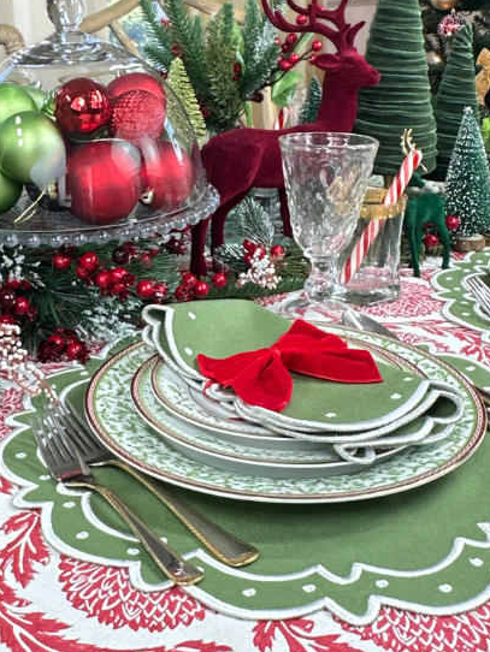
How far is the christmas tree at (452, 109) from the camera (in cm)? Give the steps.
Edges: (471, 25), (438, 180)
Physical size: about 25.4 cm
Size in the image = sqrt((471 - 438)^2 + (180 - 25)^2) = 158 px
Focal length: about 860 px
Distance from the camera = focal length * physical size / size in the image = 860 * 25.4 / 158 = 138.3 cm
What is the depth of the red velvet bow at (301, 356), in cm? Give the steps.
Edges: (197, 358), (382, 379)
Physical size: about 14.1 cm
Size in the image = sqrt((382 - 197)^2 + (379 - 358)^2) = 186 px
Distance from the camera = focal length * physical size / size in the image = 860 * 14.1 / 186 = 65.2 cm
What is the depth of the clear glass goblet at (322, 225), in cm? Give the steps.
Edges: (333, 132), (333, 319)
Physical size: about 18.8 cm
Size in the image = 319 - 132 = 187 px
Distance from the camera = focal length * physical size / size in the image = 860 * 18.8 / 187 = 86.5 cm
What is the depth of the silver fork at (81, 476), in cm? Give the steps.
Edges: (33, 420), (186, 585)
Physical size: about 16.0 cm
Size in the image = sqrt((186 - 33)^2 + (585 - 420)^2) = 225 px
Distance from the camera = focal length * physical size / size in the image = 860 * 16.0 / 225 = 61.2 cm
